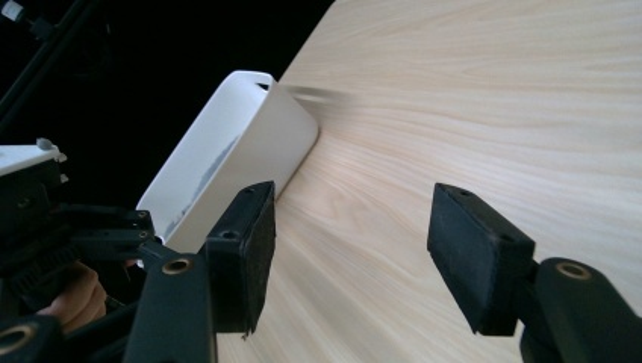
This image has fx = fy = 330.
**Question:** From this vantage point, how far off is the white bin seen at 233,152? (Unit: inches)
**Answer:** 14.2 in

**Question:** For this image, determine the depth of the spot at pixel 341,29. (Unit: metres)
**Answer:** 0.558 m

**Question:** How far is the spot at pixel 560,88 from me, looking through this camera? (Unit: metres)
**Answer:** 0.241 m

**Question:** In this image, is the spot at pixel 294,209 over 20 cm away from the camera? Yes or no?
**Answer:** Yes

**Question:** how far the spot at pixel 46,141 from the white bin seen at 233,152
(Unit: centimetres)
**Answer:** 18.0 cm

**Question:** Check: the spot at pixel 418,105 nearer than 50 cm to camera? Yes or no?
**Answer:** Yes

